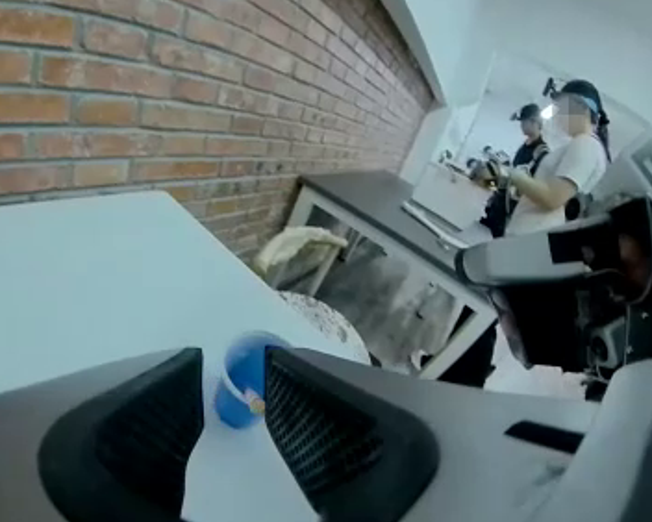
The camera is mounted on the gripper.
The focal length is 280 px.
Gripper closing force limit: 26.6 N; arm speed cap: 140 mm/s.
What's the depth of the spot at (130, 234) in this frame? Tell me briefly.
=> The spot at (130, 234) sits 376mm from the camera.
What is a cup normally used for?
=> Holding drinks
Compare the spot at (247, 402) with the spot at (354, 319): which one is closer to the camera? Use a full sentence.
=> Of the spot at (247, 402) and the spot at (354, 319), the one in front from the camera's view is the spot at (247, 402).
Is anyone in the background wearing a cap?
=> Yes, they are.
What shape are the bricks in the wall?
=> The bricks are rectangular.
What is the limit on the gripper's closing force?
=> 26.6 N
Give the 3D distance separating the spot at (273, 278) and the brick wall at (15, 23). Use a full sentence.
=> The direct distance between the spot at (273, 278) and the brick wall at (15, 23) works out to 1256mm.
